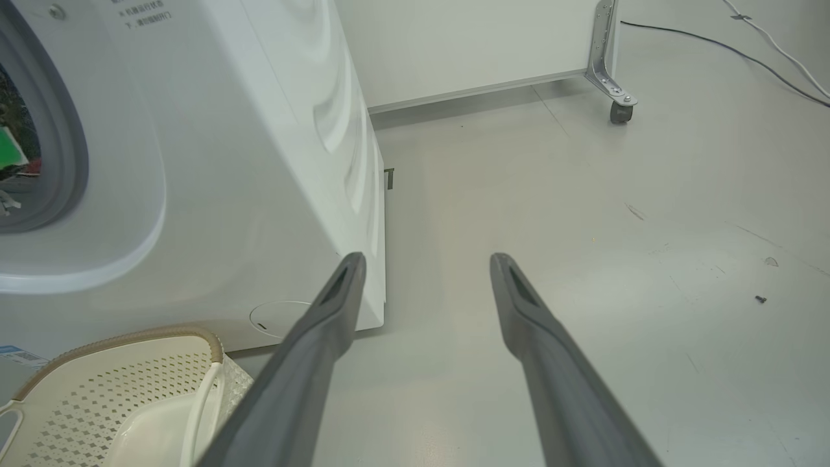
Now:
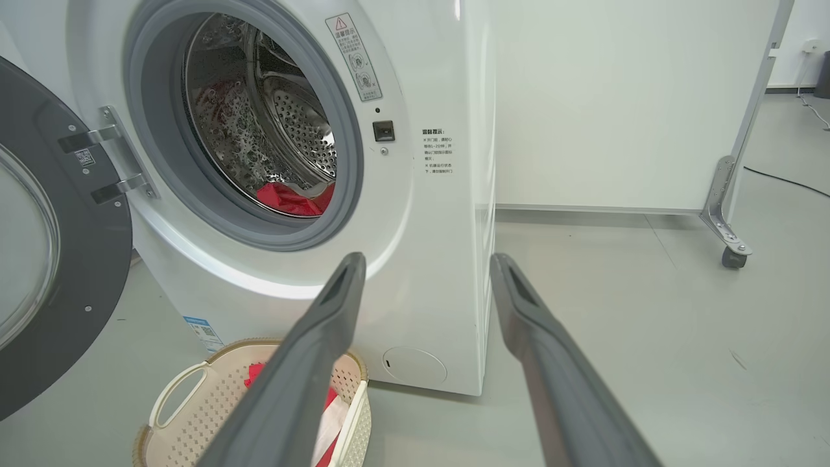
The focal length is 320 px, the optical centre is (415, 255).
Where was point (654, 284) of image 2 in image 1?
[549, 158]
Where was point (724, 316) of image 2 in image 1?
[618, 174]
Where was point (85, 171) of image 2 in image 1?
out of view
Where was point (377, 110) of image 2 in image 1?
out of view
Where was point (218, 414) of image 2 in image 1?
[69, 451]
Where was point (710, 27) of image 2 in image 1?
out of view
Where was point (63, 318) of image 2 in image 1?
out of view
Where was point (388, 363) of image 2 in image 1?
[261, 326]
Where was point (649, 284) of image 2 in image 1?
[544, 159]
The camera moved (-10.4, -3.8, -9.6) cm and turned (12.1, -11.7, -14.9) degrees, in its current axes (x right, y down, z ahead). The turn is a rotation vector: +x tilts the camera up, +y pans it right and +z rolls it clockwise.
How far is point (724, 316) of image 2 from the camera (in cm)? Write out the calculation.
Match in image 1: (618, 174)
Lens distortion: too large to triangulate
Depth ≈ 64.5 cm
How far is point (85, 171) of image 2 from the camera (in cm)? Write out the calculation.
Match in image 1: out of view, so can't triangulate
Depth ≈ 39.1 cm
